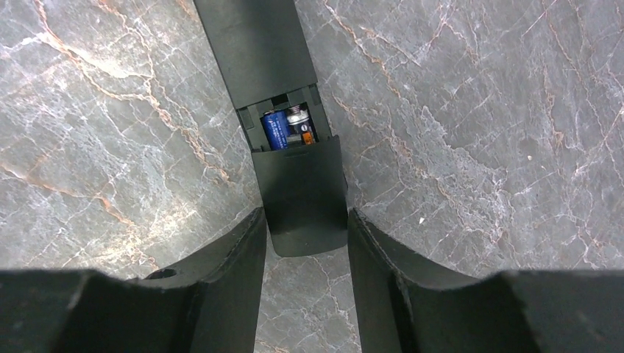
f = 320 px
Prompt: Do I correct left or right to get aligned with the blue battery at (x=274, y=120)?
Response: left

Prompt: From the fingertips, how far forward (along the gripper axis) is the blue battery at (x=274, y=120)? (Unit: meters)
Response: roughly 0.022 meters

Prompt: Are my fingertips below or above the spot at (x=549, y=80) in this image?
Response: below

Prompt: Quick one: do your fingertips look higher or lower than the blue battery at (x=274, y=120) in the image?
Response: lower

